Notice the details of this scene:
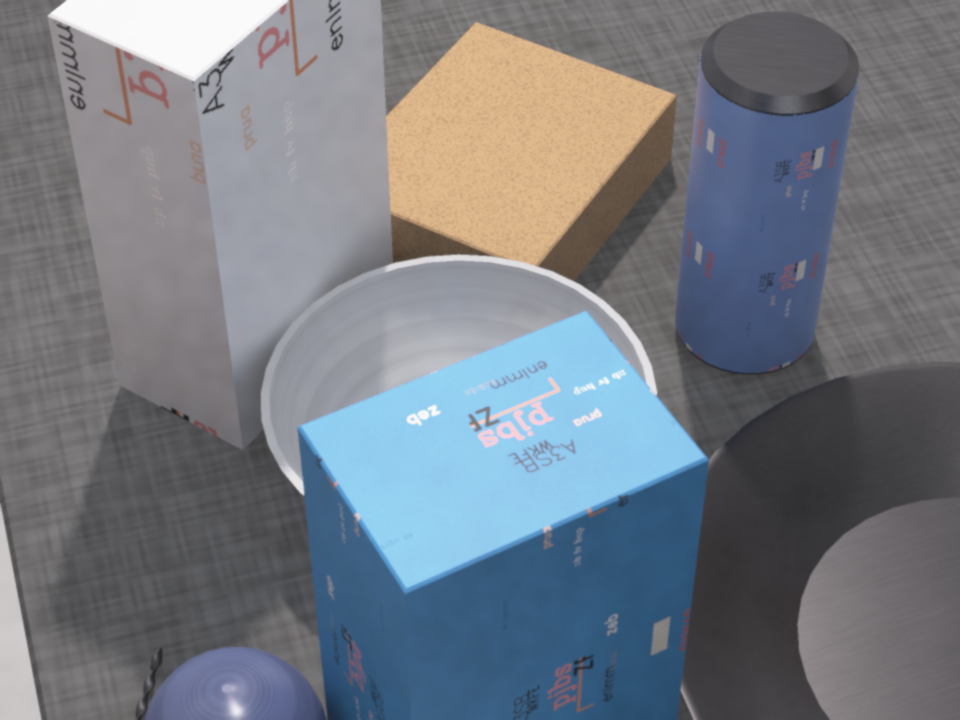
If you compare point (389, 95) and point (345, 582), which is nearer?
point (345, 582)

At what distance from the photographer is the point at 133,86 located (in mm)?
634

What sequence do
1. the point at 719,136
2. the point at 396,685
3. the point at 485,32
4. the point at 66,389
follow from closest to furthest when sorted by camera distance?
the point at 396,685
the point at 719,136
the point at 66,389
the point at 485,32

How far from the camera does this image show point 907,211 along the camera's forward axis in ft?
2.71

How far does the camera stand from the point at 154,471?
0.73 m

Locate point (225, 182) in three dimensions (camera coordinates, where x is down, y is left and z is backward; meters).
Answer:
(-0.057, 0.081, -0.653)

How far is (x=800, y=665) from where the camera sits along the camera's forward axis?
0.67 metres

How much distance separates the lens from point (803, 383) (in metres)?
0.76

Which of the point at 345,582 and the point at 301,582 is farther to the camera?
the point at 301,582

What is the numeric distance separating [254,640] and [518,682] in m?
0.15

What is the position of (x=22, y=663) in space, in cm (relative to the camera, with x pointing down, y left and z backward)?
(25.6, 38.5, -172.4)

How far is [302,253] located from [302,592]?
0.12 meters

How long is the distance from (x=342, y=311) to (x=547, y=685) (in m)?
0.22

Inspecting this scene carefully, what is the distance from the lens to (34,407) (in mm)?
755

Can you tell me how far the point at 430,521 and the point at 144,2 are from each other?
0.22 meters

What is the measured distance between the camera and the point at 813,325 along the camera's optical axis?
2.493ft

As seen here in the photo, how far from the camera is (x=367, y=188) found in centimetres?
73.8
